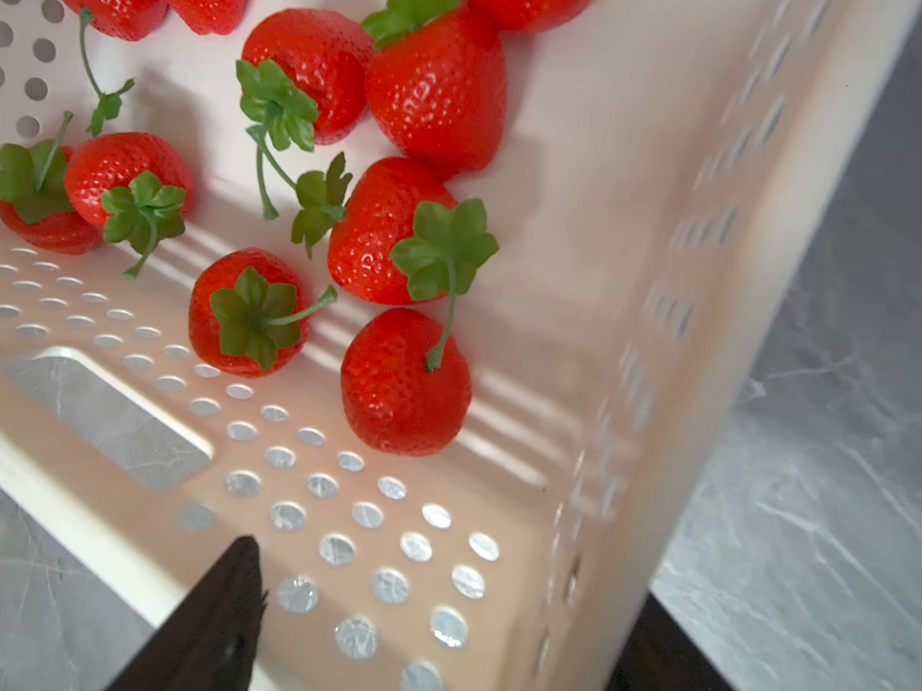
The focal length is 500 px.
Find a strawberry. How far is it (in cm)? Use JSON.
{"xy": [249, 332], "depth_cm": 15.2}
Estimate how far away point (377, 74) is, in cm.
13.9
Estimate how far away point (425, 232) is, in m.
0.14
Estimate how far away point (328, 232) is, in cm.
17.4
